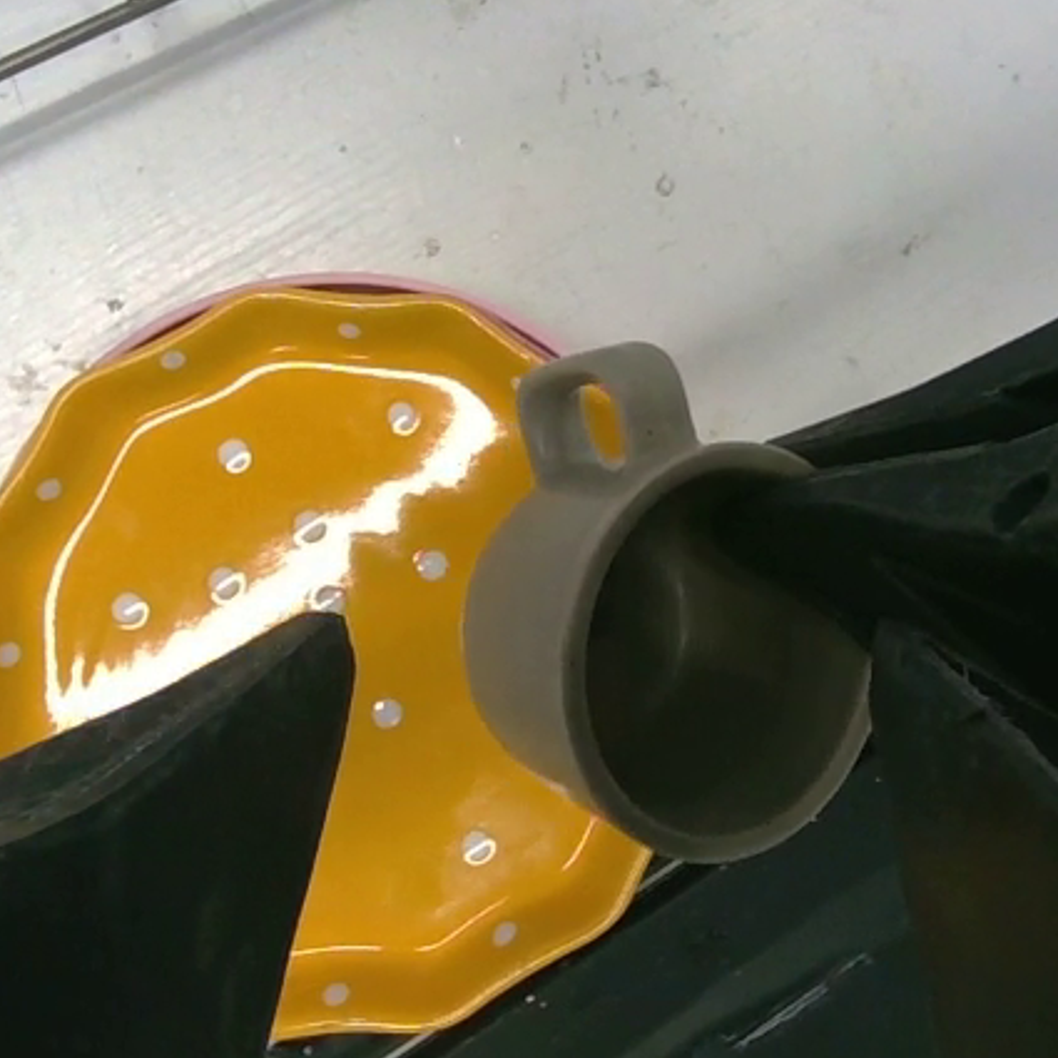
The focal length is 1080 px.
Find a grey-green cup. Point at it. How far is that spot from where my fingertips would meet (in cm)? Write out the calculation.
Where the fingertips would meet: pixel (606, 638), depth ≈ 14.9 cm
Grey-green cup: pixel (665, 653), depth ≈ 20.1 cm
Forward = object depth - fingertip depth = 20.1 - 14.9 = 5.2 cm
Right of the fingertips ≈ 0.9 cm
Down from the fingertips ≈ 0.9 cm
Distance = √(forward² + right² + down²) = √(5.2² + 0.9² + 0.9²) = 5.4 cm
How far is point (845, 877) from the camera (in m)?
0.391
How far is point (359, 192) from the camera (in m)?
0.330
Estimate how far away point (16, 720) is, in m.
0.274
